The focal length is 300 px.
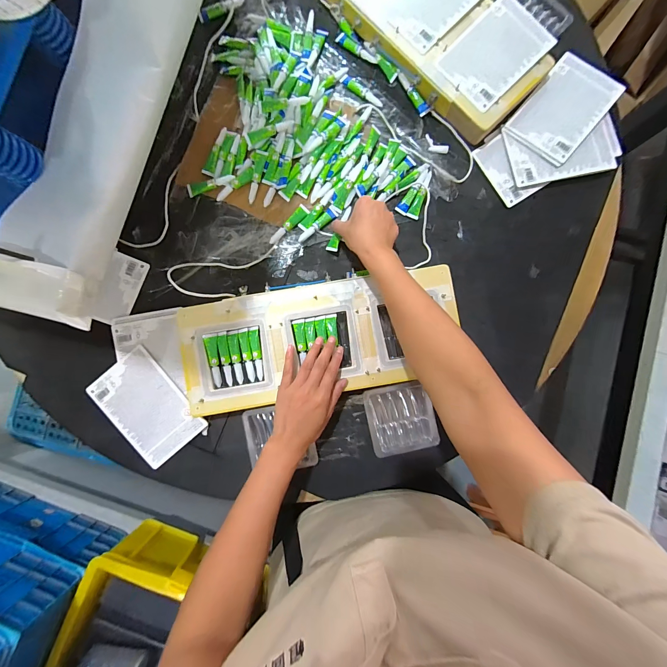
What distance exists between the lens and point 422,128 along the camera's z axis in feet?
1.676

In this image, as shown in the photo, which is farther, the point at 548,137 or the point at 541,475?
the point at 548,137

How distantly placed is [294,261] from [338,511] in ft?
1.276

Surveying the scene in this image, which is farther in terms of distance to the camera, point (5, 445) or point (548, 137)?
point (5, 445)

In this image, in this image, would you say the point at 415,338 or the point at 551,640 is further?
the point at 415,338

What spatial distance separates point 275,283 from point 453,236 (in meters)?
0.311

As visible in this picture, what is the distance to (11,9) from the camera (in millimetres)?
266

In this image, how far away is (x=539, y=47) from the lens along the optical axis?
0.469 meters

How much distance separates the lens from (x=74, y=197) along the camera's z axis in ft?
1.106

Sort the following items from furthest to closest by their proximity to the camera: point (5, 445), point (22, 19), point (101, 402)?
point (5, 445), point (101, 402), point (22, 19)

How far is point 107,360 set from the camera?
480 mm

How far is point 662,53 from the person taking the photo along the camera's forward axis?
940mm

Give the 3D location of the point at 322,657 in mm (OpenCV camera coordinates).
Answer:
(-7, 218, 200)

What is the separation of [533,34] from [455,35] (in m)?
0.125

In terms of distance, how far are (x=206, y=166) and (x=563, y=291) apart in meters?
0.636

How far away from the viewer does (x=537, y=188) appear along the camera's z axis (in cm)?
49.8

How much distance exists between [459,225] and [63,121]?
543 millimetres

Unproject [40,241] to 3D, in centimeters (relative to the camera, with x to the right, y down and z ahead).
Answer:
(-32.0, -10.0, 32.5)

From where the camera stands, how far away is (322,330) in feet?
1.500

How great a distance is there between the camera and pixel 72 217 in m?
0.335

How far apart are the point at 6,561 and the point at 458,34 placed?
1153 millimetres

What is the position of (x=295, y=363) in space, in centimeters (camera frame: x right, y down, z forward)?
(-5.6, 4.5, 44.4)

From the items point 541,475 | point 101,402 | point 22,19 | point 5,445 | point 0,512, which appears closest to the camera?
point 541,475
